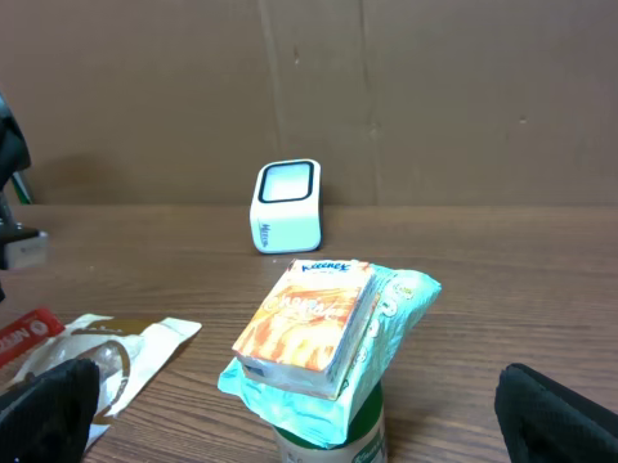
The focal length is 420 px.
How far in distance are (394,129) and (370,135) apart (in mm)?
37

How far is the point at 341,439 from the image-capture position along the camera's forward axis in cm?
18.8

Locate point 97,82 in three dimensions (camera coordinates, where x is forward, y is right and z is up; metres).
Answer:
(0.737, -0.382, 0.268)

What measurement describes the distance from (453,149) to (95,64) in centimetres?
61.9

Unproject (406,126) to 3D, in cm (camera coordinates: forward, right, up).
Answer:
(58.4, 13.5, 14.6)

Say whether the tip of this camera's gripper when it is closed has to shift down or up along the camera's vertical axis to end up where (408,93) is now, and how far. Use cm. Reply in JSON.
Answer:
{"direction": "up", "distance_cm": 22.1}

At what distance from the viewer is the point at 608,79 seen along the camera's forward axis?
48.0 cm

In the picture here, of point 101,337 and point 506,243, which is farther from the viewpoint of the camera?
point 506,243

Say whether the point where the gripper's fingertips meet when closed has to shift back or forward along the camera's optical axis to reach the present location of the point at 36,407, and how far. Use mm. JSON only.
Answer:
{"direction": "back", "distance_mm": 22}

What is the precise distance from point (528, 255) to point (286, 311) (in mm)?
353

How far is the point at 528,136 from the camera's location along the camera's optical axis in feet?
1.760

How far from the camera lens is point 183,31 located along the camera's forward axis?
635mm

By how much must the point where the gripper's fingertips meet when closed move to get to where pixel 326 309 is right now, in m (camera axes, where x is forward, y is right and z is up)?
(0.118, 0.011, -0.005)

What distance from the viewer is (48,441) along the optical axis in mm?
79

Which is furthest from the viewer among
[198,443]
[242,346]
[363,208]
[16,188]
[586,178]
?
[16,188]

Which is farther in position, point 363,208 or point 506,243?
point 363,208

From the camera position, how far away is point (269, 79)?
2.036ft

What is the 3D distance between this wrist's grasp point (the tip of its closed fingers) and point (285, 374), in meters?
0.108

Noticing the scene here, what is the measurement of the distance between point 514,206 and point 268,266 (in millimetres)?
347

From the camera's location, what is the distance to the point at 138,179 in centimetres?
81.0

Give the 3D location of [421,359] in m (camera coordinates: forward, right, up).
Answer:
(0.346, 0.093, -0.106)

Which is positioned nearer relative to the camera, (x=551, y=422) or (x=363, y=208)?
(x=551, y=422)

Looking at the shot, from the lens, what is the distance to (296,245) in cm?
53.7

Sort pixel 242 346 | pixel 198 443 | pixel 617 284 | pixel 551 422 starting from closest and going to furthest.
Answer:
pixel 551 422 → pixel 242 346 → pixel 198 443 → pixel 617 284

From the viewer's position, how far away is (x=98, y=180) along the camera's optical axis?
852 mm

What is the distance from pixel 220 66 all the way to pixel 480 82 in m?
0.376

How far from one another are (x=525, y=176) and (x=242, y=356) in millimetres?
496
